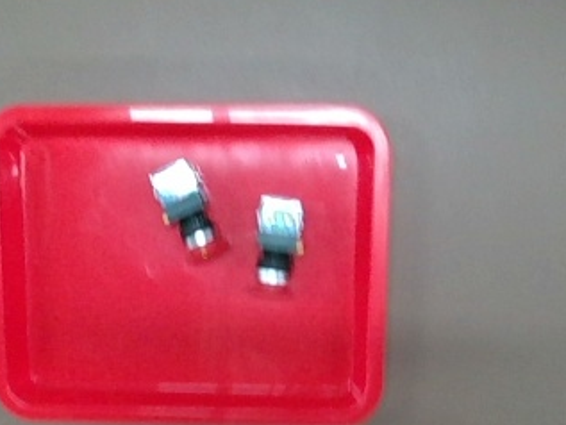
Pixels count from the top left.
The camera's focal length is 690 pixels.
Q: Distance of point (22, 156) from the lens?
A: ~0.601 m
Q: What distance separates point (422, 381) from the camera?
A: ~0.607 m
Q: I need the actual distance from point (468, 84) to point (22, 156), not the on-screen one.
A: ~0.383 m
Q: What distance separates point (429, 13) from the camera?
A: ~0.595 m
